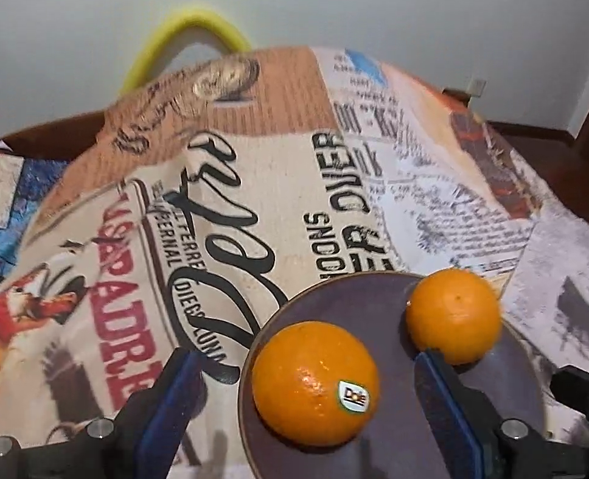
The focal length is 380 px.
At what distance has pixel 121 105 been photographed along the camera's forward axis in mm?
600

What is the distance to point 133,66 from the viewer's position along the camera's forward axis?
3.794 ft

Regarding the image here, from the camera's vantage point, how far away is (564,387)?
0.120 m

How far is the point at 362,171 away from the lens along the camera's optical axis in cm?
39.7

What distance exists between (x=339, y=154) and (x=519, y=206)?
0.716 ft

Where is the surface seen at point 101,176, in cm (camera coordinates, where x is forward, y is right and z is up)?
(42.1, -24.2, 8.0)

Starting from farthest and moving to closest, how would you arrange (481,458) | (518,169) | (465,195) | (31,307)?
1. (518,169)
2. (465,195)
3. (31,307)
4. (481,458)

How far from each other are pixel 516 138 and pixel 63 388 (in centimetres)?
219.1

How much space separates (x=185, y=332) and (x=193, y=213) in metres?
0.117

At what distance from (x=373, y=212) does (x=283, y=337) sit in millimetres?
208

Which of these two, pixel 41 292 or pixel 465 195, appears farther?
pixel 465 195

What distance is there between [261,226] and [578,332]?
301mm

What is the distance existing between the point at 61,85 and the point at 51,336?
4.331 feet

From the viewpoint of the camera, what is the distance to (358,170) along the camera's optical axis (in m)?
0.385

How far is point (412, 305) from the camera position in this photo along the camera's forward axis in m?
0.223

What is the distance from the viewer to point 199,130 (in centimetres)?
39.9

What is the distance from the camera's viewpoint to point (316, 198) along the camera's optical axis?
35.5 cm

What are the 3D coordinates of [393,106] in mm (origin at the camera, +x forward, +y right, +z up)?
(499, 140, 191)

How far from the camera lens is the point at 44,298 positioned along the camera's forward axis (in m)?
0.248

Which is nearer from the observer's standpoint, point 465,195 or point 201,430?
point 201,430

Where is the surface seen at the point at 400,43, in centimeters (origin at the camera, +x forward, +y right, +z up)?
(132.5, 41.7, 79.8)

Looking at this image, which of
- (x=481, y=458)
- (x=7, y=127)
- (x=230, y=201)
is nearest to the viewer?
(x=481, y=458)

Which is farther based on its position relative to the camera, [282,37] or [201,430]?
[282,37]
